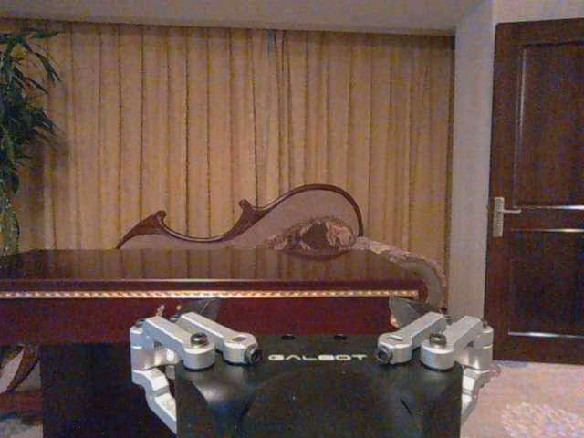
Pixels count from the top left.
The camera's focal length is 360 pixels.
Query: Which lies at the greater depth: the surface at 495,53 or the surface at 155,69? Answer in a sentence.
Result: The surface at 155,69 is farther.
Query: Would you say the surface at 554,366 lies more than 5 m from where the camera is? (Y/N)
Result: N
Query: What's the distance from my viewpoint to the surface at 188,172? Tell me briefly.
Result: Close to 2.9 m.
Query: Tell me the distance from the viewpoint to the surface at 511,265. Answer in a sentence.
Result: Its depth is about 2.1 m.
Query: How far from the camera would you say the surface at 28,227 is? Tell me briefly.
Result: Somewhere near 2.8 m.
